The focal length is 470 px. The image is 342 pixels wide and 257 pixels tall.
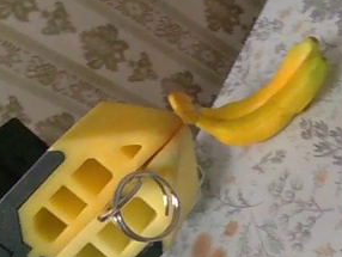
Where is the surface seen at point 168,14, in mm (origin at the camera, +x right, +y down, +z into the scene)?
(0, -168, 727)

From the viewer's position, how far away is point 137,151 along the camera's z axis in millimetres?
150

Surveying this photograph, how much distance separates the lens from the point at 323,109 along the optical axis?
0.490m

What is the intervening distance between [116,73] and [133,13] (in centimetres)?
8.9

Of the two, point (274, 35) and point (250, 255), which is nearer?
point (250, 255)

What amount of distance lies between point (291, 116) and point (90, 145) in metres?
0.395

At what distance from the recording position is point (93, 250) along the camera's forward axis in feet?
0.528

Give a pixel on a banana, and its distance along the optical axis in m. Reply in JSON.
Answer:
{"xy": [259, 104], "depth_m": 0.542}

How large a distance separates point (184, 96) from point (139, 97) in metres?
0.210

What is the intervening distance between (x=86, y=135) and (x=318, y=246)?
326 mm

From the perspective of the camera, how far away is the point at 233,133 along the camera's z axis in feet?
1.776

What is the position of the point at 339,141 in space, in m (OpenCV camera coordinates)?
(0.167, 0.012, 0.451)

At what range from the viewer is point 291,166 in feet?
1.618

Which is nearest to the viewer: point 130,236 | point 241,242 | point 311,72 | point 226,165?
point 130,236

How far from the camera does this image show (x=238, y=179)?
0.562 meters

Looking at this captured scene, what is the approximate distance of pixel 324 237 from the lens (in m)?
0.413

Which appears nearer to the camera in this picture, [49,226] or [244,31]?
[49,226]

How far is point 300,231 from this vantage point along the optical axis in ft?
1.444
